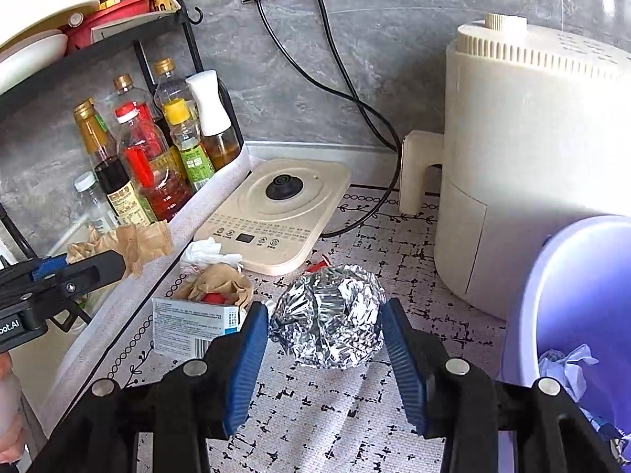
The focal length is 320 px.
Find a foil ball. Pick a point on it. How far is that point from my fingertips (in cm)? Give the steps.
Where the fingertips would meet: pixel (326, 312), depth ≈ 12.9 cm
Foil ball: pixel (324, 322), depth ≈ 11.2 cm
Forward = object depth − fingertip depth = 11.2 − 12.9 = -1.7 cm
Right of the fingertips ≈ -0.1 cm
Down from the fingertips ≈ -0.1 cm
Distance = √(forward² + right² + down²) = √((-1.7)² + (-0.1)² + (-0.1)²) = 1.7 cm
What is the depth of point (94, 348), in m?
0.318
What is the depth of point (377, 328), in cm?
11.6
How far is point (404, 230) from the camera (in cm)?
40.9
